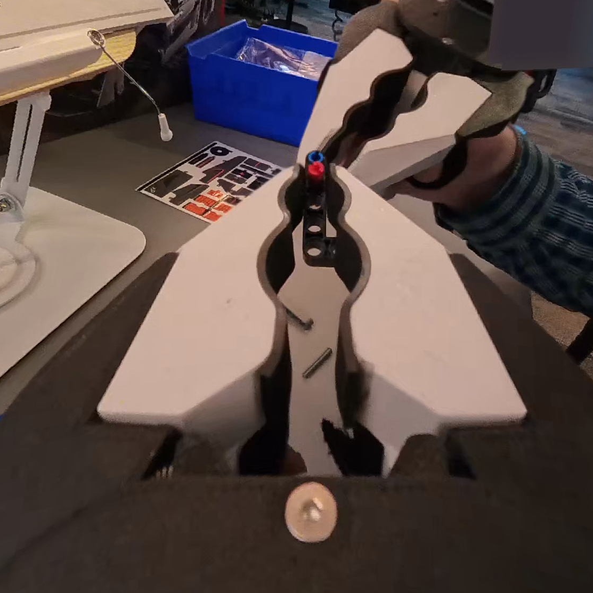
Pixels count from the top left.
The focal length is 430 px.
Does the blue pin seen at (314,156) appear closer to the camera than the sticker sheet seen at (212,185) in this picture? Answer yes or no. yes
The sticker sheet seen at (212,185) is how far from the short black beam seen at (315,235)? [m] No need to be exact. ~0.38 meters
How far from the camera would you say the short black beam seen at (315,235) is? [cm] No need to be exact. ~13 centimeters
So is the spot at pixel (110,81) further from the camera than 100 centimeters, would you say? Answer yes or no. no
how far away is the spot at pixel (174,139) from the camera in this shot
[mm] ~536 millimeters
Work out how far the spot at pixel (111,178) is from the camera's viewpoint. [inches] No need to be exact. ~18 inches
